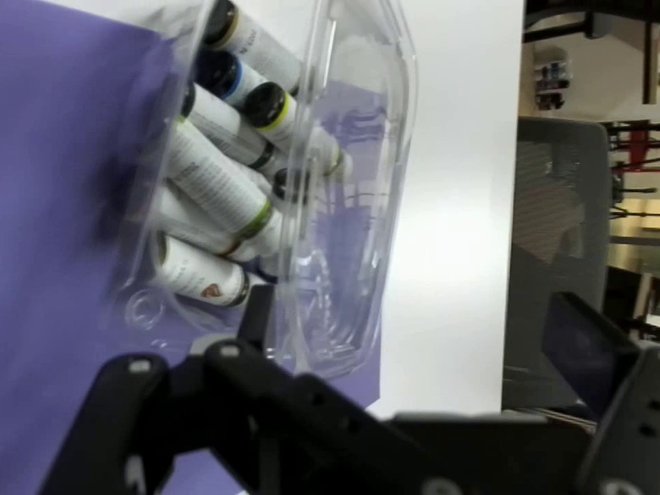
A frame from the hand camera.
Range to point (303,394)?
A: 9.3 cm
B: 18.3 cm
C: 4.8 cm
D: 36.0 cm

A

Range to point (45,25)?
A: 19.7 cm
B: 10.8 cm
C: 5.9 cm
D: 3.2 cm

A

Range to point (96,299)?
A: 13.4 cm
B: 22.5 cm

B

Range to point (592,117)?
A: 338.7 cm
B: 119.9 cm
C: 569.2 cm
D: 201.5 cm

A

Range to point (160,215)?
A: 21.9 cm
B: 101.9 cm
C: 219.9 cm
D: 47.3 cm

A

Range to point (324,392)?
A: 9.4 cm
B: 4.5 cm

A

